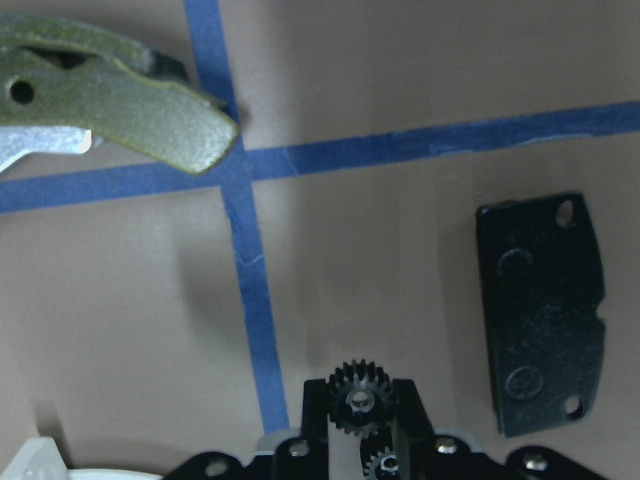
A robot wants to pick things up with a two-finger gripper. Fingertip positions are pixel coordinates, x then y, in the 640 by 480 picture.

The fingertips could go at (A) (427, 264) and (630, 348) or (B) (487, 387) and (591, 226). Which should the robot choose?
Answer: A

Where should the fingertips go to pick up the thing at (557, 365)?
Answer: [[450, 329], [622, 294]]

